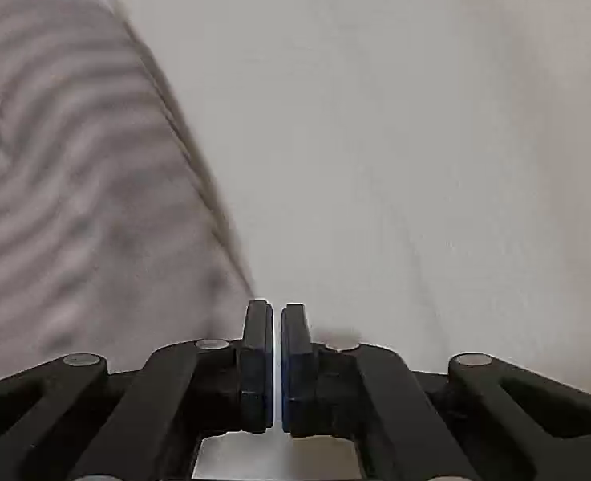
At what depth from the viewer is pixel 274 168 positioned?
0.238 m

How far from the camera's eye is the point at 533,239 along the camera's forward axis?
0.674 feet

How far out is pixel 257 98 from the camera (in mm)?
249

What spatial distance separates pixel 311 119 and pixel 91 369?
0.561 feet

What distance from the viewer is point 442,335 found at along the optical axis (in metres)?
0.204

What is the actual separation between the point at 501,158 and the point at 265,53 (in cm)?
11.2

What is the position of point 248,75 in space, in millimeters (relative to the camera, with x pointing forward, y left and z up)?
(254, 21, 72)

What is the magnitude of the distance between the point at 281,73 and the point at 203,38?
4.6 cm

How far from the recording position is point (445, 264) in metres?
0.211

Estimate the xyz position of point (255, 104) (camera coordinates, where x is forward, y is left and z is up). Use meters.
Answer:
(0.248, 0.017, 0.057)

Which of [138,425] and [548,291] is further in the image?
[548,291]

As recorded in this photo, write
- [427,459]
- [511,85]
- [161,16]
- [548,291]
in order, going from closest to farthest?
[427,459] → [548,291] → [511,85] → [161,16]

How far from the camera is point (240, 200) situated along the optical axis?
236mm

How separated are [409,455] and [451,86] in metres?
0.191

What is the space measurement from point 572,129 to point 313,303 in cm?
12.0

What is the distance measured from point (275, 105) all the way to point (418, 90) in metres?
0.059

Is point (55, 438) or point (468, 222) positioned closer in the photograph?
point (55, 438)

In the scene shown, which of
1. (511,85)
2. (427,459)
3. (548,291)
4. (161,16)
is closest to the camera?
(427,459)

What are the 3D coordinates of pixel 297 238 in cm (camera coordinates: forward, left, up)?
(22.7, -0.1, 0.1)

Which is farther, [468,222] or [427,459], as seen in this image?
[468,222]

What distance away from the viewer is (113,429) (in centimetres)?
7.1

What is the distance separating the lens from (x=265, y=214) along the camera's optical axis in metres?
0.232

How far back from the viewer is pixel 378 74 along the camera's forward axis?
239mm
